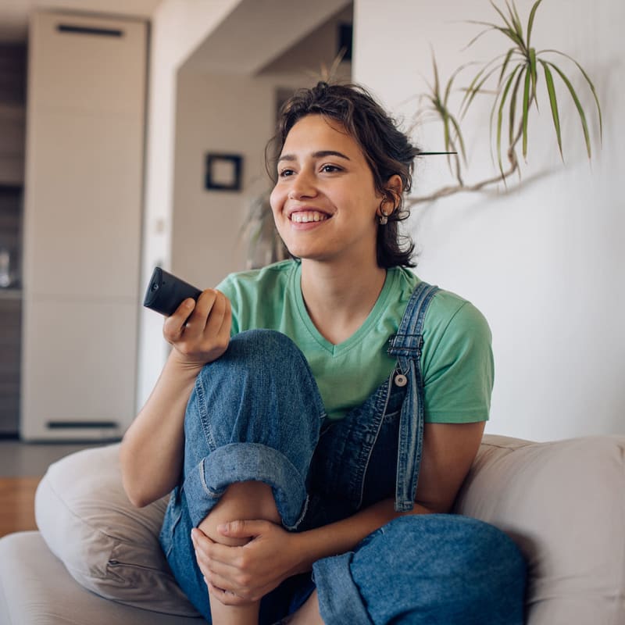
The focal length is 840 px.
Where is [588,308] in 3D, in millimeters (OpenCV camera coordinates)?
(575, -7, 1744)

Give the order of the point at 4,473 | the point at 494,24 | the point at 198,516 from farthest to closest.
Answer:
1. the point at 4,473
2. the point at 494,24
3. the point at 198,516

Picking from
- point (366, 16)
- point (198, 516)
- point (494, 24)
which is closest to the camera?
point (198, 516)

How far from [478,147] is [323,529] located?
118 cm

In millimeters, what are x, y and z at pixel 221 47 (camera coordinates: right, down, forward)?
(-477, -1390, 4395)

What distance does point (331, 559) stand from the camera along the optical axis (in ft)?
4.07

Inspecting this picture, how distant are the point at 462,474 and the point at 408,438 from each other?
0.41 ft

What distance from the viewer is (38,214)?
5230 millimetres

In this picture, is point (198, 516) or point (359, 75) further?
point (359, 75)

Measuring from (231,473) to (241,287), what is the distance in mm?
482

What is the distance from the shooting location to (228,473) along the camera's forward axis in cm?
121

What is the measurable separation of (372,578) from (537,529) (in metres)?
0.24

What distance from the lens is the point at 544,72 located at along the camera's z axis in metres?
1.86

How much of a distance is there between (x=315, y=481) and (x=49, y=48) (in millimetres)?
4519

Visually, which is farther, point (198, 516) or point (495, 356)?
point (495, 356)

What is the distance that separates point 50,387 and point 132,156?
1568 millimetres

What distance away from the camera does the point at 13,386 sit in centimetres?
543

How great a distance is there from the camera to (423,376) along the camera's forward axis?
1424 millimetres

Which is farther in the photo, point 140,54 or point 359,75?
point 140,54

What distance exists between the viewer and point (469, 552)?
1084 millimetres

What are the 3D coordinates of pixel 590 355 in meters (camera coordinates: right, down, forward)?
(0.58, 0.09, 1.74)

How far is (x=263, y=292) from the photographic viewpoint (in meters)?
1.62

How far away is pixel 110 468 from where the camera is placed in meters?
1.81
